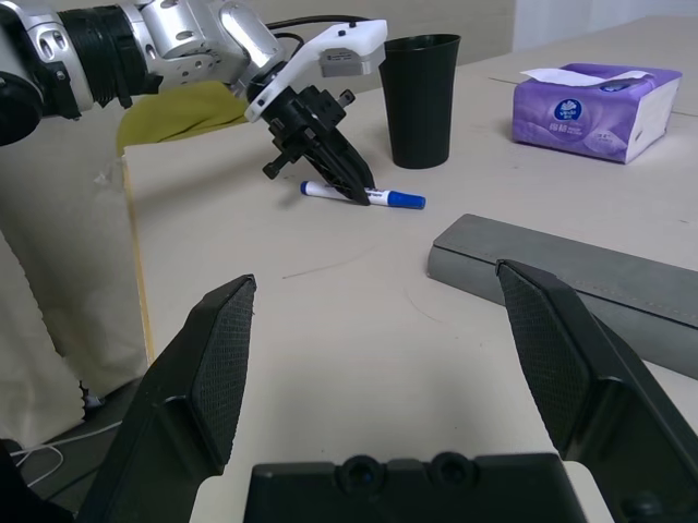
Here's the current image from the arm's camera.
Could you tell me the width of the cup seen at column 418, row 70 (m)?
Approximately 0.067 metres.

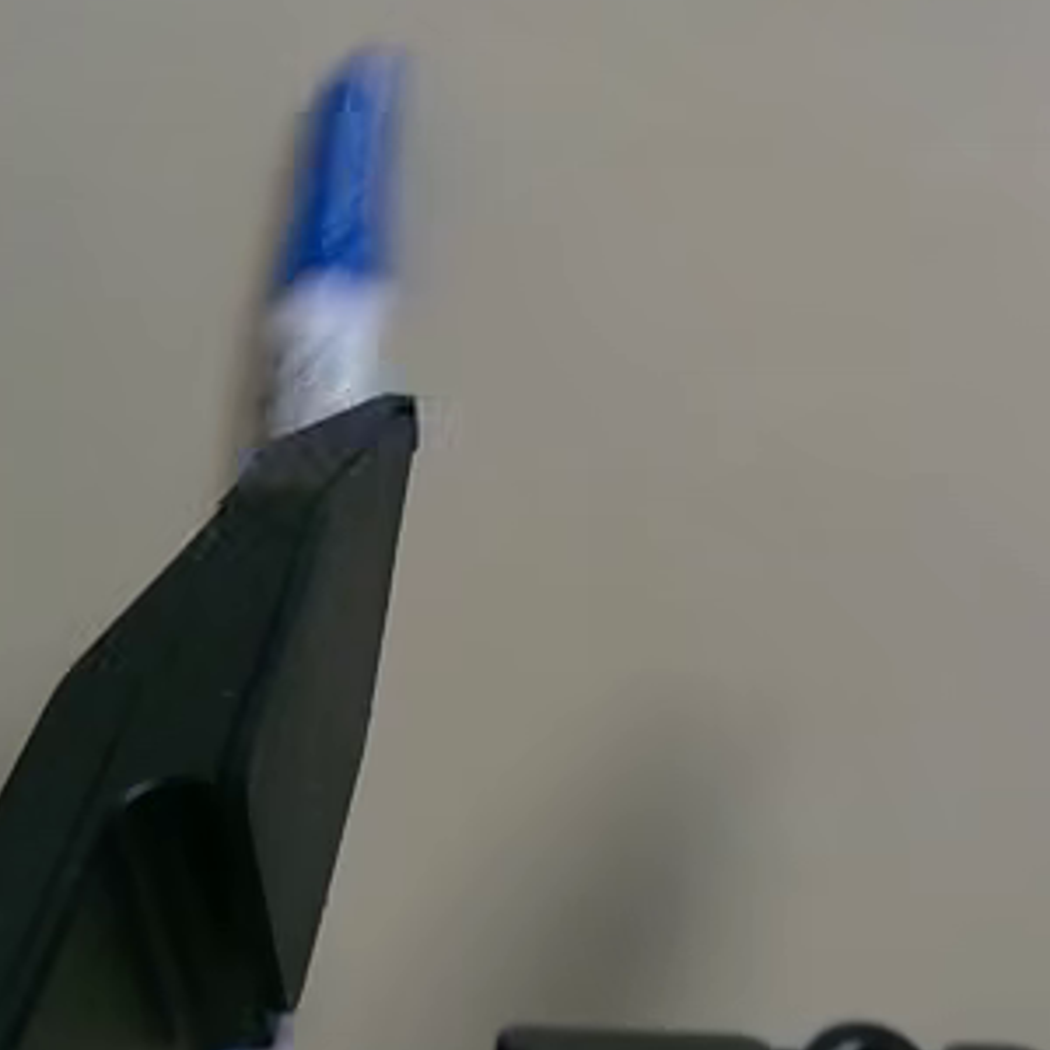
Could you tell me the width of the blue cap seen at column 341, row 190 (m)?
Approximately 0.013 metres.

